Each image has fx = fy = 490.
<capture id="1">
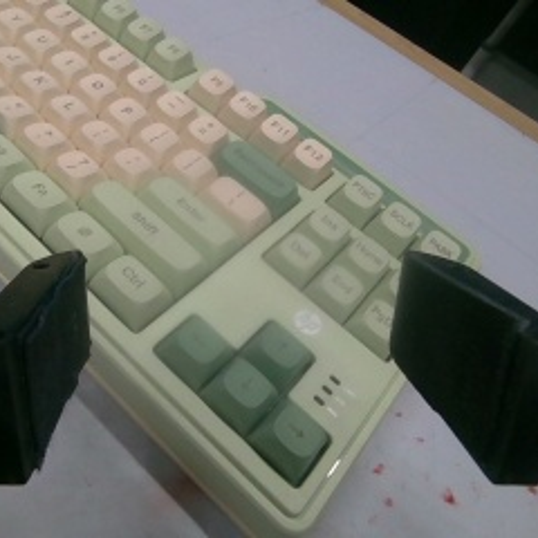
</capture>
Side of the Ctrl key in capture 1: left.
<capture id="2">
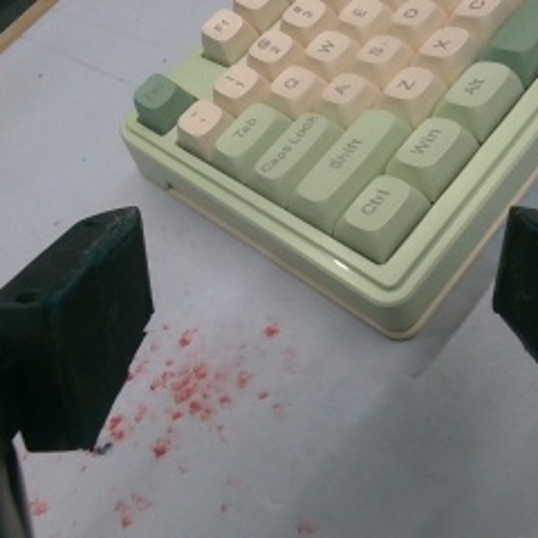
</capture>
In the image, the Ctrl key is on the right.
